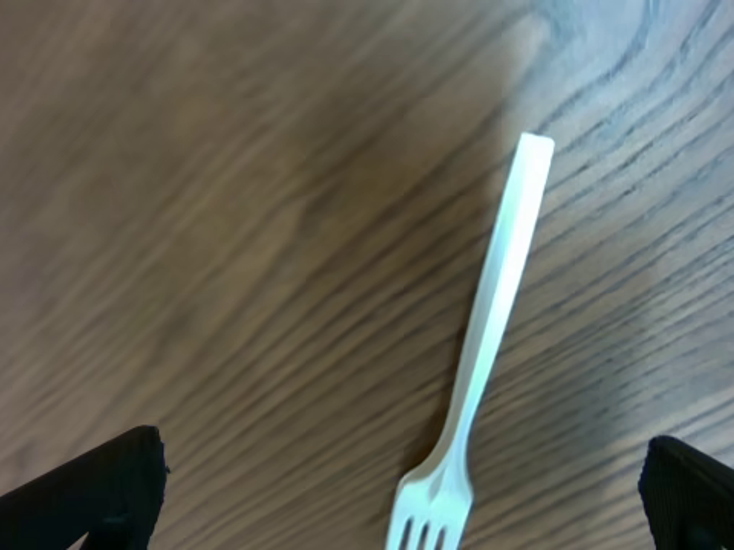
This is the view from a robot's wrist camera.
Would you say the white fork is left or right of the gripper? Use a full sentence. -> For alignment with the white fork, the direction of travel is right.
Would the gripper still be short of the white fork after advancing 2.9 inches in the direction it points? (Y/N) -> N
